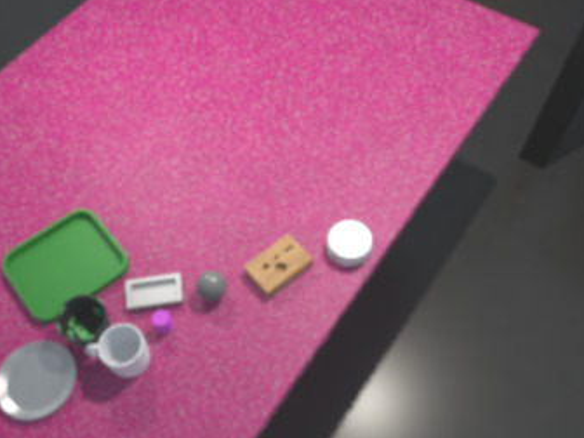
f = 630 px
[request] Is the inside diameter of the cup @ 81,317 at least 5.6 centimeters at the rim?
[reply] Yes
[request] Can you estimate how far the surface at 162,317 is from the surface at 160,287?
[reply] 8.1 centimeters
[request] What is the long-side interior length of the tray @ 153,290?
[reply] 8.4 centimeters
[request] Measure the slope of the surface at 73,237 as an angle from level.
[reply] 0°
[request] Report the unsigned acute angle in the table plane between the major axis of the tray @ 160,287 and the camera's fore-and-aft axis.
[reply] 82°
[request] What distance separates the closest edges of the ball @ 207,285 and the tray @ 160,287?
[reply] 2.9 centimeters
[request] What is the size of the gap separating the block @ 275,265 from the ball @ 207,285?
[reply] 4.3 centimeters
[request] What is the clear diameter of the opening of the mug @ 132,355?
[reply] 7.0 centimeters
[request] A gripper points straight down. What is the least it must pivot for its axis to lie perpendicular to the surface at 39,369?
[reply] 0°
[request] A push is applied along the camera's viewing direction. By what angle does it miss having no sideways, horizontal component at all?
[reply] 32°
